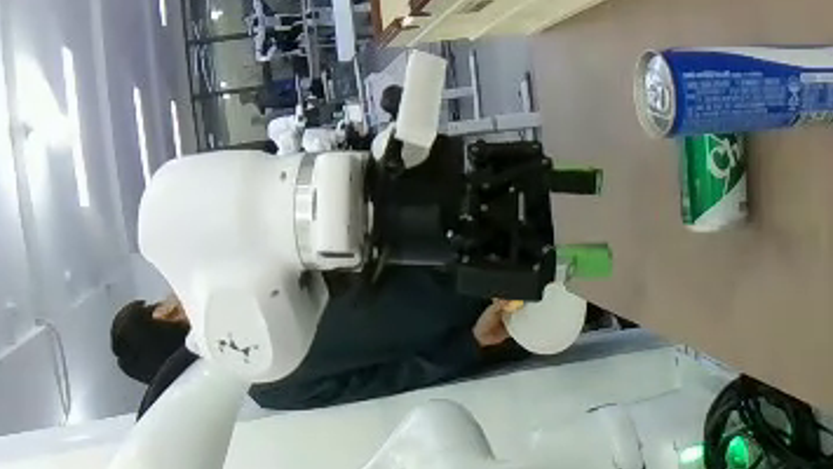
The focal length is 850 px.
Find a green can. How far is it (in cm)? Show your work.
Position in the image: (716, 167)
Edge pixels: (681, 182), (747, 182)
Apparent span = 747 − 681 = 66 px
Physical span ≈ 5.1 cm
Distance = focal length × physical span / apparent span = 850 × 5.1 / 66 = 65.7 cm
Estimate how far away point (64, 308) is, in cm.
389.1
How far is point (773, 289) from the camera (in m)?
0.627
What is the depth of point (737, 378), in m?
0.896
